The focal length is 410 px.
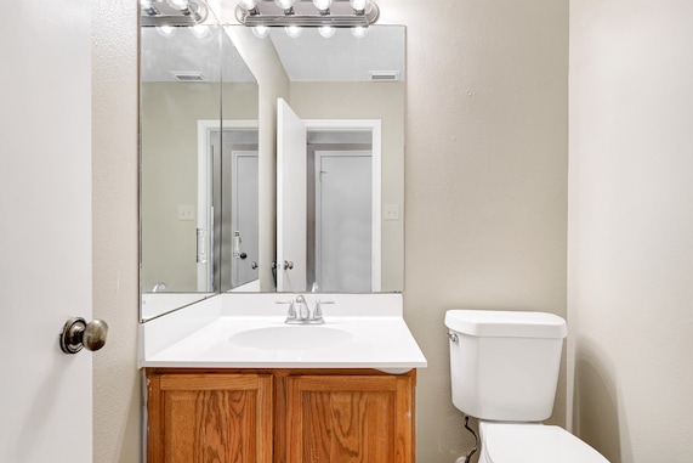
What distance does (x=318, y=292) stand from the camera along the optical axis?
1.77 metres

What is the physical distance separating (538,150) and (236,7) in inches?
56.4

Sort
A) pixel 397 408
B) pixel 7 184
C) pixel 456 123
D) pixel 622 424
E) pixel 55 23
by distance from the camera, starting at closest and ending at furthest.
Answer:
pixel 7 184 < pixel 55 23 < pixel 397 408 < pixel 622 424 < pixel 456 123

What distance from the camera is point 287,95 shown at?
1.79m

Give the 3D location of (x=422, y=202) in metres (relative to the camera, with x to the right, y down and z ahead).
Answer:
(0.33, -0.13, 1.77)

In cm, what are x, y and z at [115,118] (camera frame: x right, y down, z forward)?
(-59, -29, 105)

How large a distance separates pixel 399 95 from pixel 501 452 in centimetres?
138

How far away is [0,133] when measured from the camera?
556 mm

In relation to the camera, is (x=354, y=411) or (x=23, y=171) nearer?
(x=23, y=171)

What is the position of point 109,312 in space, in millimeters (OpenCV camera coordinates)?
(-583, 201, 1012)

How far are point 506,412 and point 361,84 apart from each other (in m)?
1.44

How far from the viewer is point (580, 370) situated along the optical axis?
1713 mm

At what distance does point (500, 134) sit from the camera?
177 cm

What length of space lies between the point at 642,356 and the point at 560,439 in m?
0.39

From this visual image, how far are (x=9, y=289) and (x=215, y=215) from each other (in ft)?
3.68

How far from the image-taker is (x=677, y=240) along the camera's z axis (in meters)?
1.20

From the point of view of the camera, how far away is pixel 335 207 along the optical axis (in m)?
1.79

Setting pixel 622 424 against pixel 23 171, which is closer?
pixel 23 171

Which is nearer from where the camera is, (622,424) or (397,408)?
(397,408)

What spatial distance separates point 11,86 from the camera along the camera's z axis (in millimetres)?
576

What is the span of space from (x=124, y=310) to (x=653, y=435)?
1637 mm

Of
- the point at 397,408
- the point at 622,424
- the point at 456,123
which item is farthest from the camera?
the point at 456,123

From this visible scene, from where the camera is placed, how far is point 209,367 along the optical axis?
1.17m
